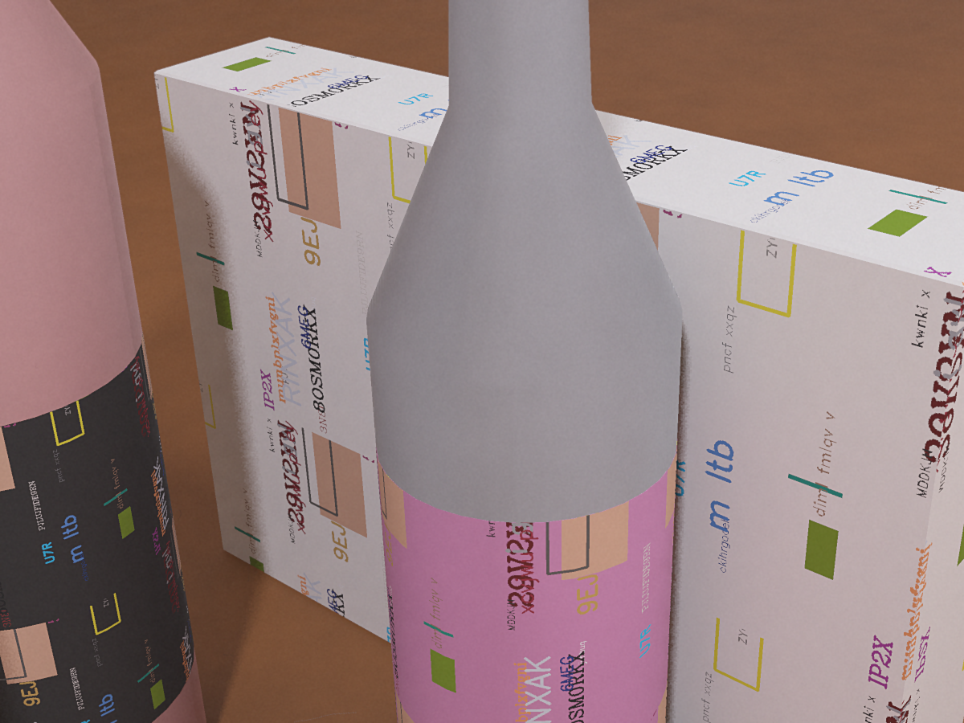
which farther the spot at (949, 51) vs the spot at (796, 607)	The spot at (949, 51).
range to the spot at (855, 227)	335 mm.
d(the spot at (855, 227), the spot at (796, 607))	106 mm.
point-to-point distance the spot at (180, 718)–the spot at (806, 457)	215 mm.
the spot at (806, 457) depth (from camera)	352 mm.
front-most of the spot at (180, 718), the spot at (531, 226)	The spot at (531, 226).
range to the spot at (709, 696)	410 mm.
